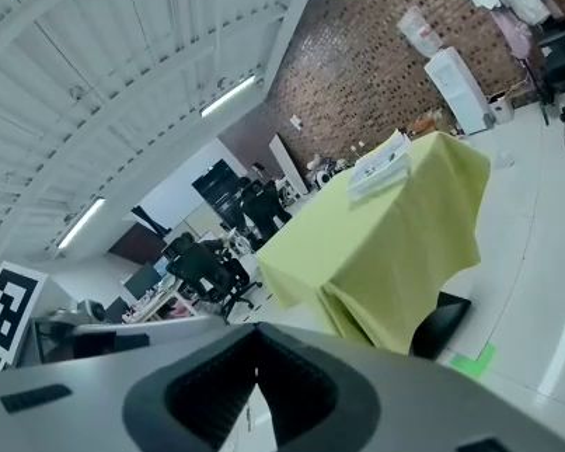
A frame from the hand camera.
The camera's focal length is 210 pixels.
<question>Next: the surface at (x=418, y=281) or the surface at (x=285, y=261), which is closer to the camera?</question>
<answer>The surface at (x=418, y=281).</answer>
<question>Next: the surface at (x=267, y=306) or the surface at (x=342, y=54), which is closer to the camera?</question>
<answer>The surface at (x=267, y=306).</answer>
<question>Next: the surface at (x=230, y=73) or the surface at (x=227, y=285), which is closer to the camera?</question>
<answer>The surface at (x=227, y=285).</answer>
